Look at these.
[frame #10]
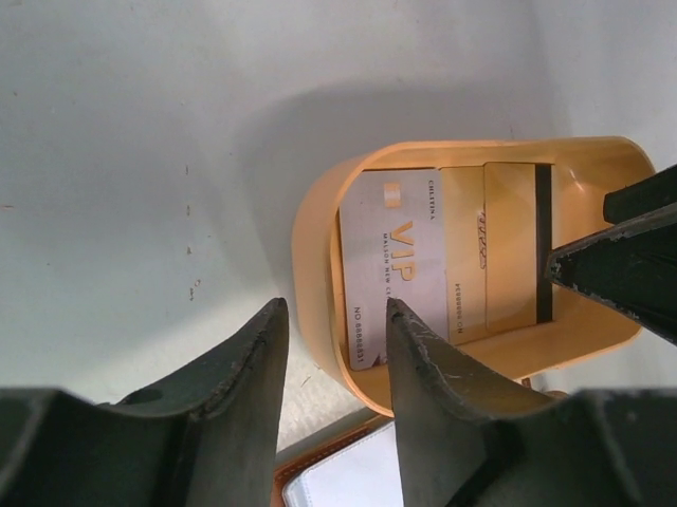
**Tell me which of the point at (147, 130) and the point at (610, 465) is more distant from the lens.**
The point at (147, 130)

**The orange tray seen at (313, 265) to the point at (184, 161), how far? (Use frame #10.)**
6.2 cm

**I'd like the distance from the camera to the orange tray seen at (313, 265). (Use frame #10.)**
16.2 cm

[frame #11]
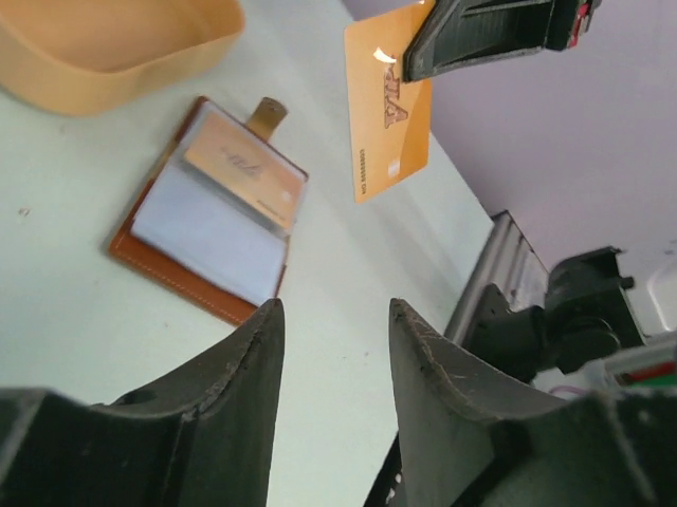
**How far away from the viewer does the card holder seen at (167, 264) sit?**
25.1 cm

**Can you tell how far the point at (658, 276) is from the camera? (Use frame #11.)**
34.1 cm

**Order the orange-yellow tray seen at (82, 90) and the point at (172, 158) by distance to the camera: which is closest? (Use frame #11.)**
The orange-yellow tray seen at (82, 90)

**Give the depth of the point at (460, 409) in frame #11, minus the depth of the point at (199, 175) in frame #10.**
-11.0 cm

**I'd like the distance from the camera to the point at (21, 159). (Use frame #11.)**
22.7 cm

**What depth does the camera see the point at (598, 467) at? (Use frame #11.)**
3.3 cm

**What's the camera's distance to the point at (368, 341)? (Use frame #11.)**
35.3 cm

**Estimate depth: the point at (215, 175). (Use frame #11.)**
29.6 cm

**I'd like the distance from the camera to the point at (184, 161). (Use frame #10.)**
16.9 cm

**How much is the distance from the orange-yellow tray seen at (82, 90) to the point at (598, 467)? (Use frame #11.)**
27.1 cm

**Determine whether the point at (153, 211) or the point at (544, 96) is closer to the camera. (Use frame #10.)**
The point at (153, 211)

